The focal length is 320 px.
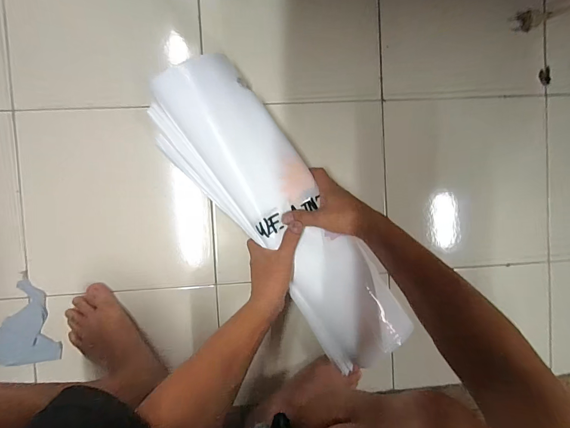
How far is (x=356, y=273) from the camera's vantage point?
0.475 meters

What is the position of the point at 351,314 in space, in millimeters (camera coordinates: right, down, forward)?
(98, 148, 469)

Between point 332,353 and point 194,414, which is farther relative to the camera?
point 332,353

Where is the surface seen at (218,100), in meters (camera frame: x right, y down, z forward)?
(-0.096, -0.164, 0.461)

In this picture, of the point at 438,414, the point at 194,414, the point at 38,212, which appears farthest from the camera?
the point at 38,212

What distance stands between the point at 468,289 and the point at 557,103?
26.63 inches

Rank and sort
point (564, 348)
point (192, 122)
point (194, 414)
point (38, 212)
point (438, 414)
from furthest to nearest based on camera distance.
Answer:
1. point (564, 348)
2. point (38, 212)
3. point (192, 122)
4. point (194, 414)
5. point (438, 414)

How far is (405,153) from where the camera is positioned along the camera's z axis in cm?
55.8

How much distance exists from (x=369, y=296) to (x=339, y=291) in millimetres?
45

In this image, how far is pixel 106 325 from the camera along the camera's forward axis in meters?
0.492

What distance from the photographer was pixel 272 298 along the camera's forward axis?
0.418 m

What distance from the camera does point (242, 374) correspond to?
36.5cm

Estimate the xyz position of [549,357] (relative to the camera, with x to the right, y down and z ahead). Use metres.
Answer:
(0.480, 0.260, 0.579)

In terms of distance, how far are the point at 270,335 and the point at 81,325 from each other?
302 millimetres

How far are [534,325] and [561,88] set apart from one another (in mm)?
540

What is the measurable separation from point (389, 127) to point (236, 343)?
16.68 inches

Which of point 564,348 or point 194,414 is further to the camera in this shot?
point 564,348

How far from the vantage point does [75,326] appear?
50.4cm

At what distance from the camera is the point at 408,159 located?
1.848 ft

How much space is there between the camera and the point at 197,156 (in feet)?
1.534

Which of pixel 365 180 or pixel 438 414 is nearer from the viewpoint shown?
pixel 438 414

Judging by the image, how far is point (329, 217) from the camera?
43.2 cm

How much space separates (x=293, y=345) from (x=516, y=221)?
0.465 meters
